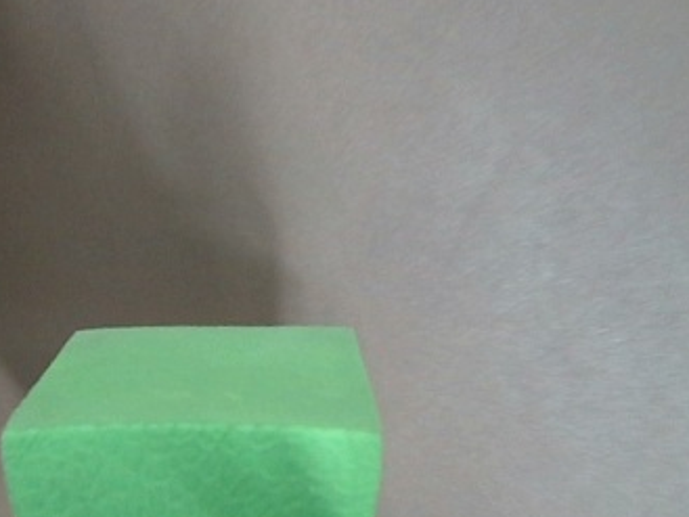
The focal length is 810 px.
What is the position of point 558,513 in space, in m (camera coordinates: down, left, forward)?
(0.071, -0.059, 0.233)

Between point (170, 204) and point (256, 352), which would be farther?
point (170, 204)

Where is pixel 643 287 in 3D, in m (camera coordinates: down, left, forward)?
(0.008, -0.078, 0.221)

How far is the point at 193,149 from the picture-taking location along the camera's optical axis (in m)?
0.21

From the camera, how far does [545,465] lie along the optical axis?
23.0cm

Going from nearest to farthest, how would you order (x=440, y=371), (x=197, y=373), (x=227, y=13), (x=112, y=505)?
(x=112, y=505), (x=197, y=373), (x=227, y=13), (x=440, y=371)

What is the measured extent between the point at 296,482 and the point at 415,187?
107 mm

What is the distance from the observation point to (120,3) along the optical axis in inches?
7.81

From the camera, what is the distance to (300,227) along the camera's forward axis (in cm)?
21.3

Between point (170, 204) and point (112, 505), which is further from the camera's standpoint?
point (170, 204)

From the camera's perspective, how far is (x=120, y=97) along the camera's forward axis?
0.666 feet

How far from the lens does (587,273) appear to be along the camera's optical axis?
220 mm

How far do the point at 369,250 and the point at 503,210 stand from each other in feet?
0.12

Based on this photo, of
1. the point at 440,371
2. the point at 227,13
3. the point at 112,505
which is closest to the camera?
the point at 112,505

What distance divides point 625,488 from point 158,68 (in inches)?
6.70

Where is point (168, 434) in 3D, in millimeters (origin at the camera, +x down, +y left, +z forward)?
(27, 27, 121)

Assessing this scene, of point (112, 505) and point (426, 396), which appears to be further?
point (426, 396)

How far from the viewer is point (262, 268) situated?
8.44 inches

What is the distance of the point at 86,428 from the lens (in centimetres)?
12.0

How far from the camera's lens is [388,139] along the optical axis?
0.21 meters

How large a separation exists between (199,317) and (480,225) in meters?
0.08

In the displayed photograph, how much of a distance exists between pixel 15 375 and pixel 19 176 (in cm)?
5.5

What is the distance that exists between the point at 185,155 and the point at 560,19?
100 mm
